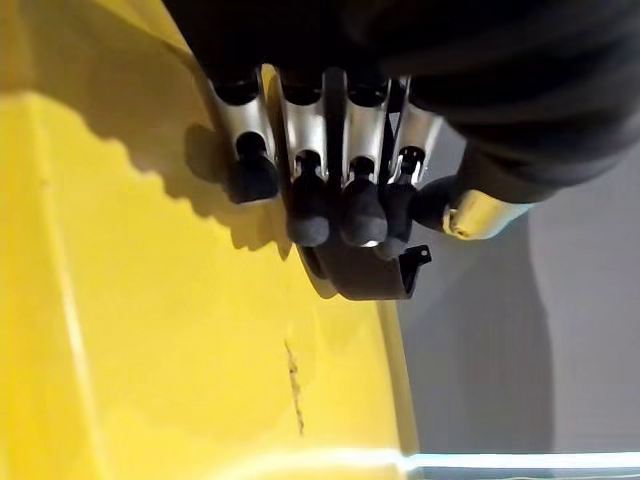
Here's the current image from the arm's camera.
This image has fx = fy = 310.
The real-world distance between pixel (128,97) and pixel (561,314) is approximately 694 millimeters.
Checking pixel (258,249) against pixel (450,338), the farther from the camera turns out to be pixel (450,338).
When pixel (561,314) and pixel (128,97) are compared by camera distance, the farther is pixel (561,314).
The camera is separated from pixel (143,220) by 65 millimeters.
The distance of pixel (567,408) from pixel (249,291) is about 707 millimeters.
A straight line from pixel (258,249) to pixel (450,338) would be 596 millimeters long.
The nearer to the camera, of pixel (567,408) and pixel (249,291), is pixel (249,291).
